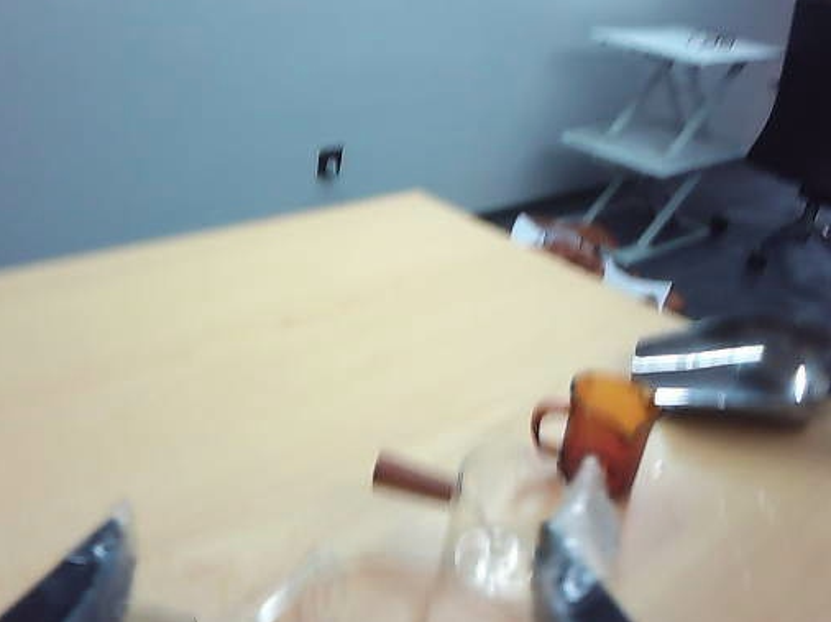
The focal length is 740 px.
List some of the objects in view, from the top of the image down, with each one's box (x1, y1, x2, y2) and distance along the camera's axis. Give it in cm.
white folding table: [562, 26, 782, 264], 279.9 cm
amber glass mug: [530, 371, 659, 499], 46.4 cm
brown wooden handle: [530, 399, 570, 456], 48.3 cm
brown wooden handle: [373, 453, 457, 502], 41.4 cm

